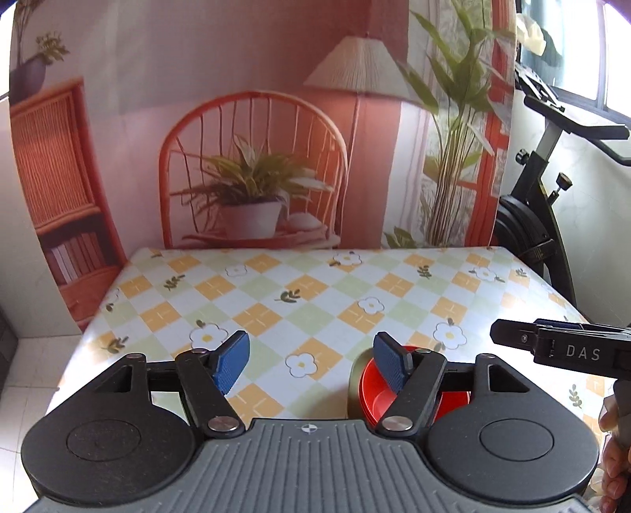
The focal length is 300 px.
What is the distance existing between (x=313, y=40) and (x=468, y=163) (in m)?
0.51

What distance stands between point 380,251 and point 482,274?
0.791 ft

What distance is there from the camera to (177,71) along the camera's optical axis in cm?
41.0

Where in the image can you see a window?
(615, 51)

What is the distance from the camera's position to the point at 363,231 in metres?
0.75

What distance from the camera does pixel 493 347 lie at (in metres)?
0.41

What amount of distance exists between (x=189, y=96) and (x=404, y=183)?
0.53 m

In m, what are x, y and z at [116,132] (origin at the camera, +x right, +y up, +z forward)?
(-0.376, 0.260, 0.439)

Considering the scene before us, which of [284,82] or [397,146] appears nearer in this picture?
[284,82]

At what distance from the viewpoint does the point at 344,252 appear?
0.62 meters

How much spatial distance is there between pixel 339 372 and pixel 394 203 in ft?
1.61

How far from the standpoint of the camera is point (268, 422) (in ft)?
0.20

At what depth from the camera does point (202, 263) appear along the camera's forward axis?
56.7 cm

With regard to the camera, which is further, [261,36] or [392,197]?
[392,197]

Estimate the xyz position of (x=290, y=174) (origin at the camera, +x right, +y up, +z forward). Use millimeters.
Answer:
(-43, 200, 620)

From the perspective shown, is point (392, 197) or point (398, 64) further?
point (392, 197)

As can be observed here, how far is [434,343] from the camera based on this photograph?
0.42 m

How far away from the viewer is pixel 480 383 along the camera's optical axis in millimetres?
71
